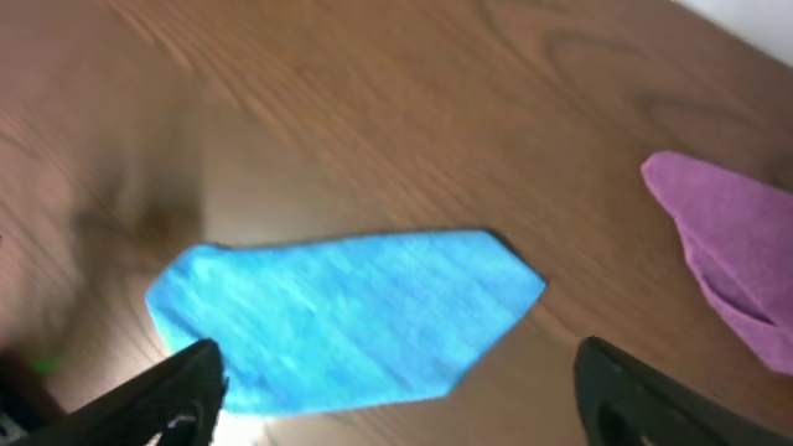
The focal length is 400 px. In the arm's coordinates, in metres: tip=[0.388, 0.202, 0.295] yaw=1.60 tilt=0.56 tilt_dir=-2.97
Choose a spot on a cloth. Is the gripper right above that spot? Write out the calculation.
Cloth: at (353, 321)
Where the gripper would land: (422, 295)
Error right in the image ≈ -0.068 m
Error up in the image ≈ -0.027 m
Image right, in the arm's axes = (cos(yaw), sin(yaw)) = (cos(1.60), sin(1.60)) = (-0.029, 1.000)
Image up, in the arm's axes = (-sin(yaw), cos(yaw)) = (-1.000, -0.029)
Move = error right * image right + error up * image up = -0.068 * (-0.029, 1.000) + (-0.027) * (-1.000, -0.029) = (0.029, -0.067) m
Goal = tip + move = (0.388, 0.202) + (0.029, -0.067) = (0.417, 0.135) m
Length of the move = sqrt(0.029^2 + (-0.067)^2) = 0.073 m
Lined up (within 0.02 m)? 0.073 >= 0.02, so no
